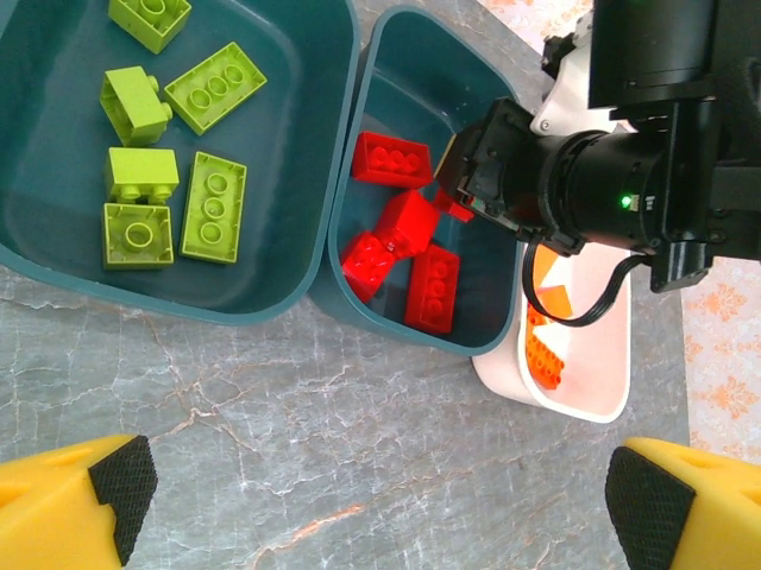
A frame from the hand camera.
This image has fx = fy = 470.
| the dark teal tray at 60,44 horizontal offset from tool tip | 17.6 centimeters to the left |
| tool tip to the lime brick at 218,184 | 23.9 centimeters |
| the red lego at 432,293 left/right from fingers | 3.9 centimeters to the right |
| the dark teal tray at 60,44 up/down offset (gripper frame) | 8.1 centimeters up |
| the red lego at 432,293 forward separation from the fingertips along the gripper's pointing direction | 25.5 centimeters |
| depth reading for the dark teal tray at 60,44 | 25.2 centimeters |
